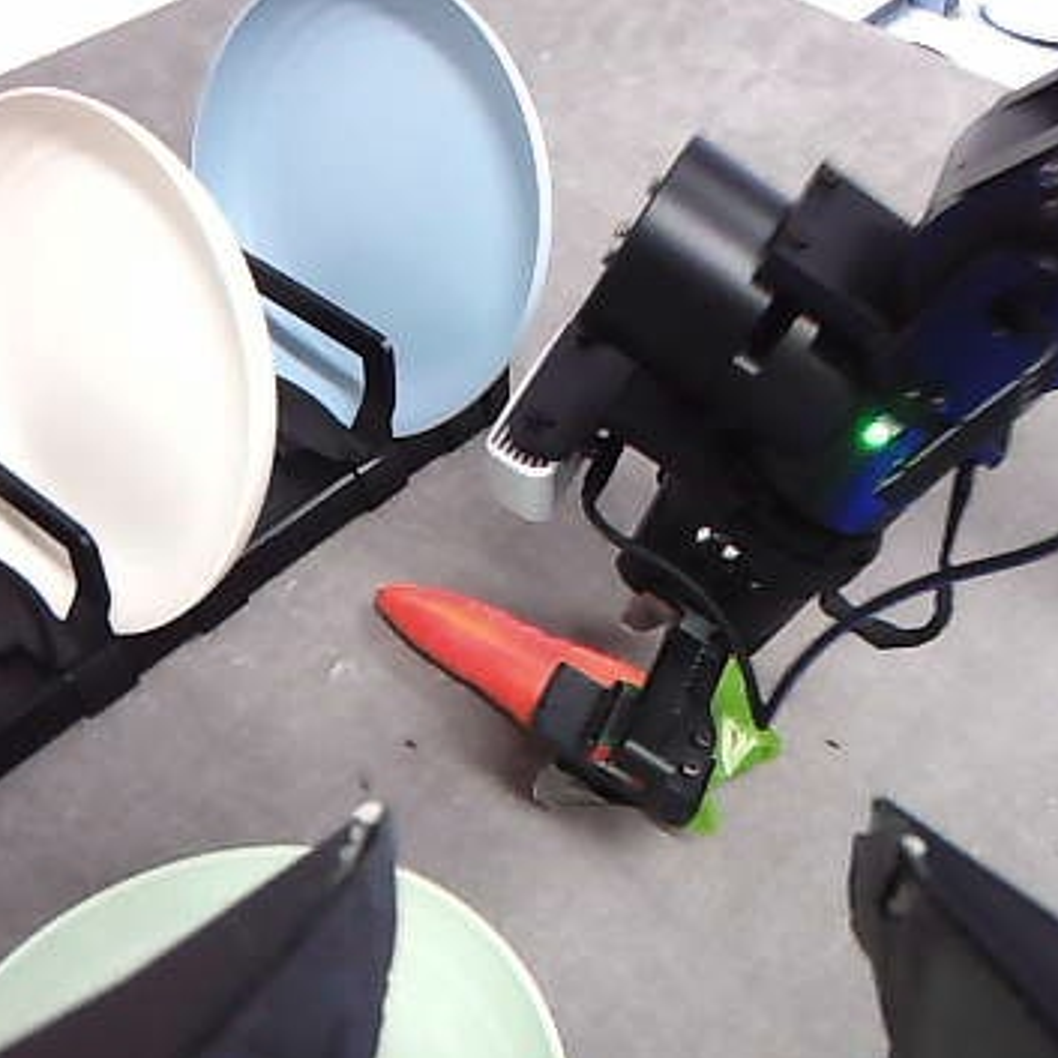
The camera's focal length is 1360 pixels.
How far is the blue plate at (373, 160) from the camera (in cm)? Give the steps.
Actual span: about 17.9 cm
Edges: (258, 2), (521, 328)
Span in pixels = sqrt((521 - 258)^2 + (328 - 2)^2) = 419 px
Distance = focal length * actual span / span in pixels = 1360 * 17.9 / 419 = 58.1 cm
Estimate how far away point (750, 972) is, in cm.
47.7
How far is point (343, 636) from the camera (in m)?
0.567
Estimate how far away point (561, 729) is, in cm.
46.1
